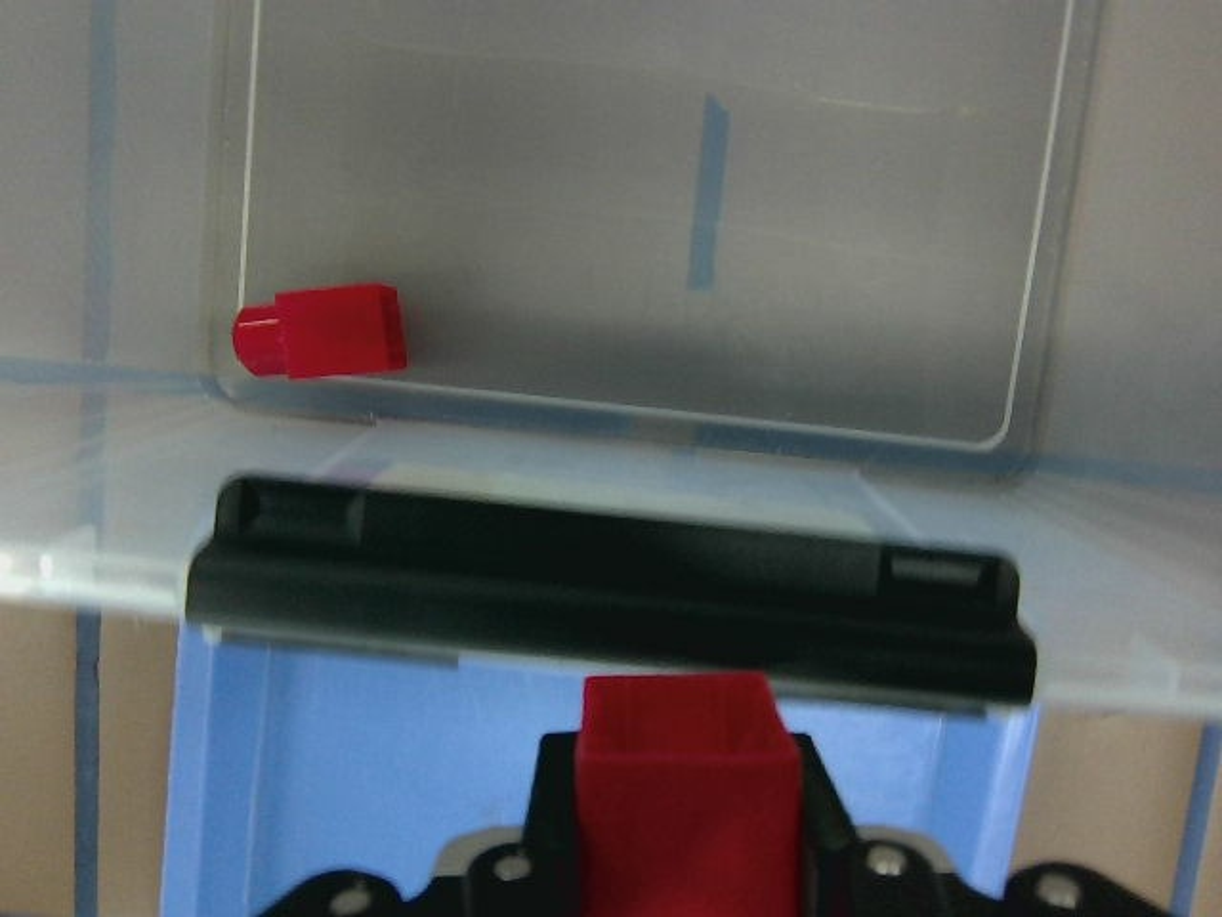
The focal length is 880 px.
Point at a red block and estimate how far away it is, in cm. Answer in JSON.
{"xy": [690, 763], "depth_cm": 12.6}
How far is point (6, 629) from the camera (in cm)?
36.0
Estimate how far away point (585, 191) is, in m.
0.340
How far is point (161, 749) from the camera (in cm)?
36.8
